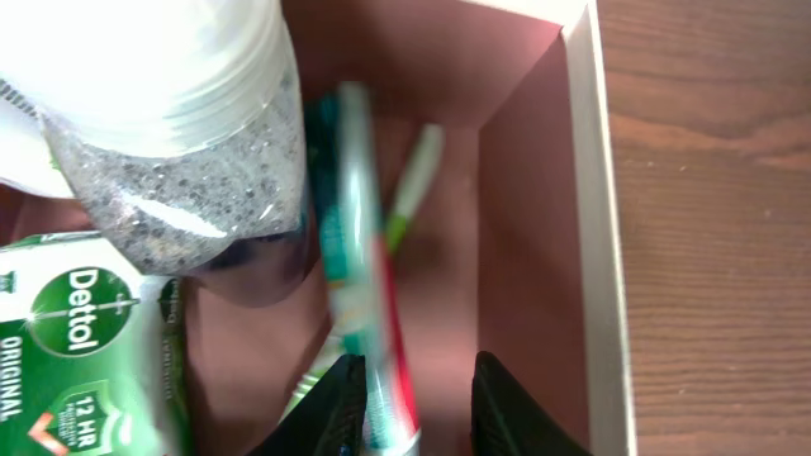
Query: Along the approach axis only, how far from the fingertips to the green packet? Tell me briefly.
Result: The gripper's remaining advance to be level with the green packet is 0.032 m.
Query: The green packet sits on which side of the fingers, left or right? Tell me briefly.
Result: Relative to the gripper, the green packet is on the left.
